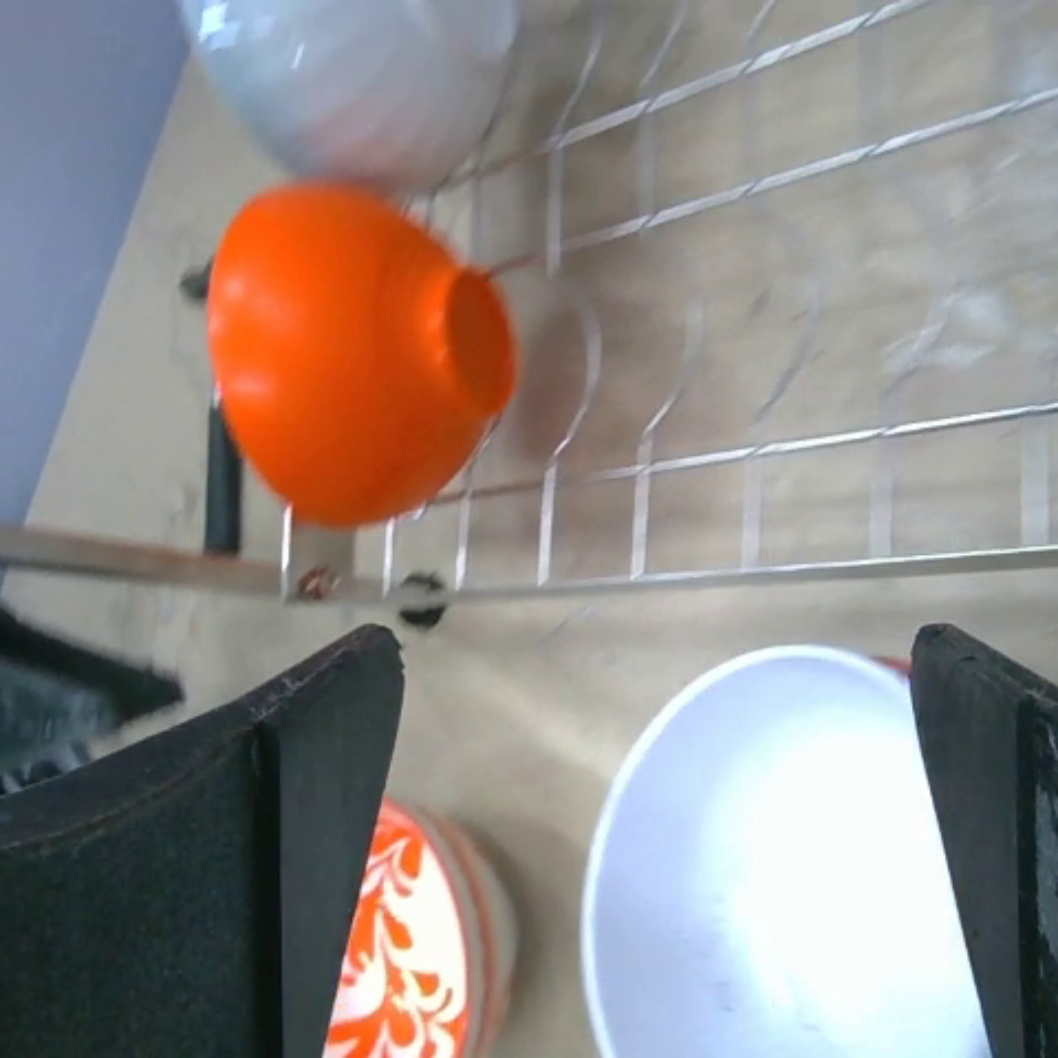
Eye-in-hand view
true width of the orange bowl at pixel (358, 329):
0.090 metres
the plain white bowl at pixel (358, 82) depth estimate:
0.299 metres
